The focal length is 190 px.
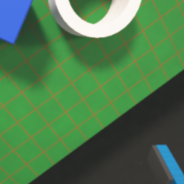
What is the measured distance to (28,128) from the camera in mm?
279

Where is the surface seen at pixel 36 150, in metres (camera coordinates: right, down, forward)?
(-0.088, 0.091, 0.294)

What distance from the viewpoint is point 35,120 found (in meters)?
0.279

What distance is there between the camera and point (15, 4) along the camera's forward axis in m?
0.166

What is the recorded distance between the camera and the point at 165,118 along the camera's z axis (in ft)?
2.036

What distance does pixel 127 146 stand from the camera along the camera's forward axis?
0.604m

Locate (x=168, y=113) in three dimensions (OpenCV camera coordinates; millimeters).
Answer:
(219, 61, 632)

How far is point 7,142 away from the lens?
0.897 ft

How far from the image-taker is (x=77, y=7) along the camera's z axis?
0.825 feet

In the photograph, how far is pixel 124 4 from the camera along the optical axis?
0.762ft

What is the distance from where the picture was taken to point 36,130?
285 mm
